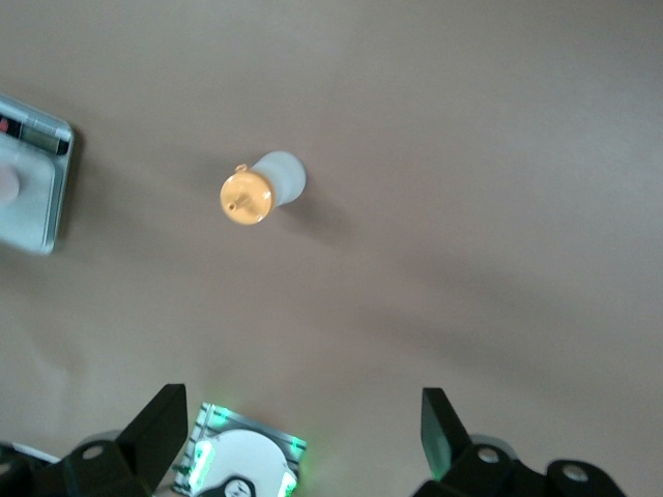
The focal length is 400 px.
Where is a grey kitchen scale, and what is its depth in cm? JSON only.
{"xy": [35, 139], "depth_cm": 54.9}
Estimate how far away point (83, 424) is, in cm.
73.4
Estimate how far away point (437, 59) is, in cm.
48.7
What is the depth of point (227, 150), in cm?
54.9
